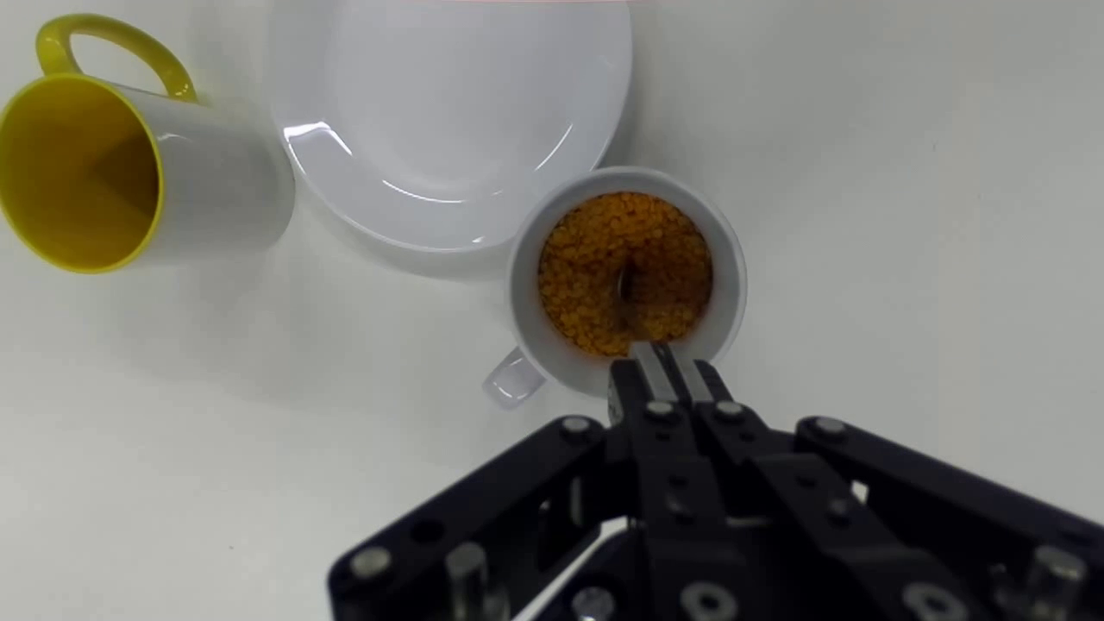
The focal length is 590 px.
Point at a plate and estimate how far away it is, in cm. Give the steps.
Location: (446, 100)
Opposite edges: (279, 126), (616, 126)
Size in pixels = 616 - 279 = 337 px
True size ≈ 18.3 cm
Depth = focal length × true size / size in pixels = 590 × 18.3 / 337 = 32.0 cm
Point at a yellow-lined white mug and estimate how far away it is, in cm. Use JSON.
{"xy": [86, 195], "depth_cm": 28.7}
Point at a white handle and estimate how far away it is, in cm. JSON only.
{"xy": [515, 378], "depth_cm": 31.6}
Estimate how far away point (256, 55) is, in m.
0.323
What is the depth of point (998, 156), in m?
0.278
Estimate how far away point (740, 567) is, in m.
0.074
